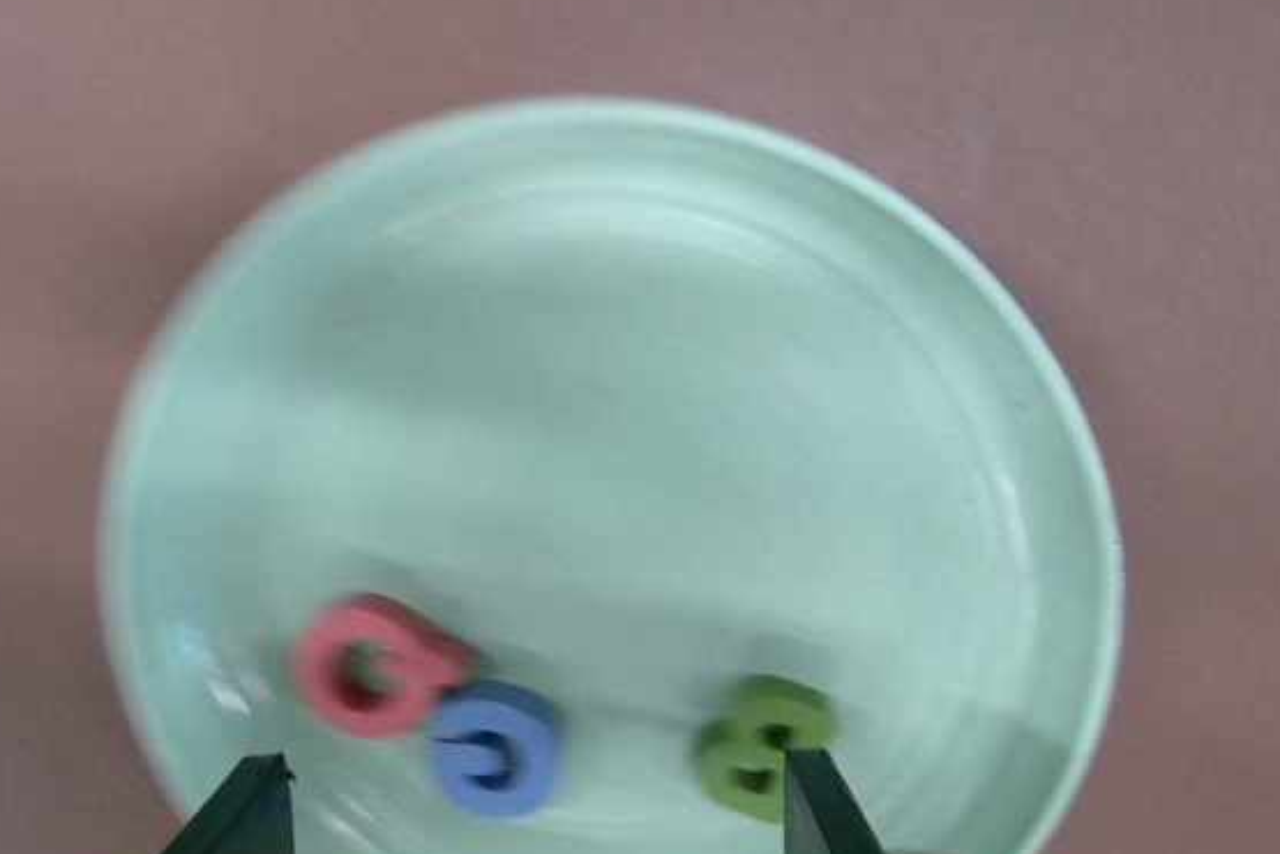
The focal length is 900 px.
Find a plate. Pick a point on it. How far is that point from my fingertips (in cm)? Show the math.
Where the fingertips would meet: at (536, 772), depth ≈ 16.4 cm
Plate: at (614, 351), depth ≈ 18.2 cm
Forward = object depth - fingertip depth = 18.2 - 16.4 = 1.8 cm
Right of the fingertips ≈ 1.5 cm
Down from the fingertips ≈ -7.9 cm
Total distance = √(forward² + right² + down²) = √(1.8² + 1.5² + (-7.9)²) = 8.2 cm
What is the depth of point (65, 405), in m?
0.201
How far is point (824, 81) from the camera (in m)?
0.170
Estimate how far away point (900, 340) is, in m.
0.172
